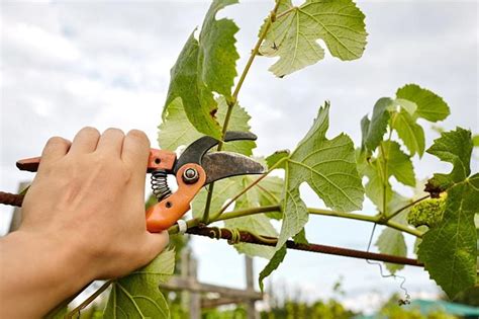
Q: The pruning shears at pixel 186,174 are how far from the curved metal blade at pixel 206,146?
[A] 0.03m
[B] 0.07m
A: A
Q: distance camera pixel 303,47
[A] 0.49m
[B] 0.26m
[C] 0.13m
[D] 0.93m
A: D
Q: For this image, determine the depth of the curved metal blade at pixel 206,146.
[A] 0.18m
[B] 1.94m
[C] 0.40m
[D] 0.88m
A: D
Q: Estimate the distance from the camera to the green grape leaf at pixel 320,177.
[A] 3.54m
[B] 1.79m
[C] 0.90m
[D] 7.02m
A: C
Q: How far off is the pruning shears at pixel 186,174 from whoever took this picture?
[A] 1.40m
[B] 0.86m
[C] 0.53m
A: B
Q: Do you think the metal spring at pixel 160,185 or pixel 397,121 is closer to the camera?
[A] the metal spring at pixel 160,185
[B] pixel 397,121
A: A
